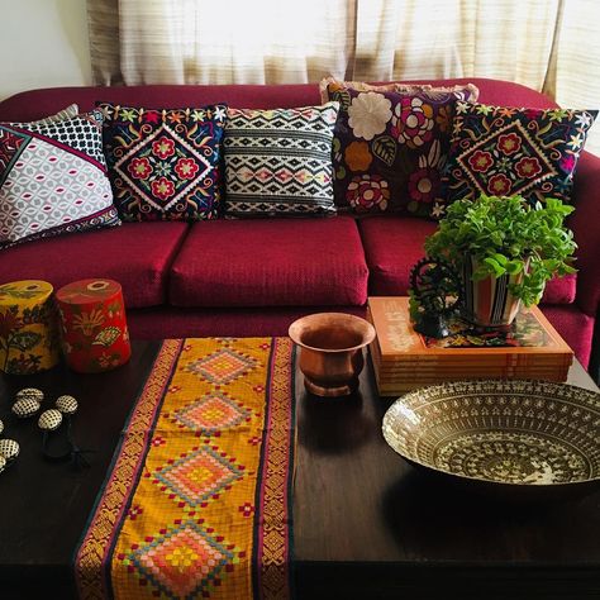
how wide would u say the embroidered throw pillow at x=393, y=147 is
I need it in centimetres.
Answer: 43.4 cm
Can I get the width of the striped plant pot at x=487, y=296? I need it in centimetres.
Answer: 15.3 cm
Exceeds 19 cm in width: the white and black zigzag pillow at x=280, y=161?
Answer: yes
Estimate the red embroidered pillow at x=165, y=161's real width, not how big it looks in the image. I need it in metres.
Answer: 0.414 m
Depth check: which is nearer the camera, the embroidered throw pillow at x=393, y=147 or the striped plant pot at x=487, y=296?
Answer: the striped plant pot
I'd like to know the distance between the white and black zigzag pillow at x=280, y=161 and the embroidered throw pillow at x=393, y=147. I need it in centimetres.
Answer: 34.8 cm
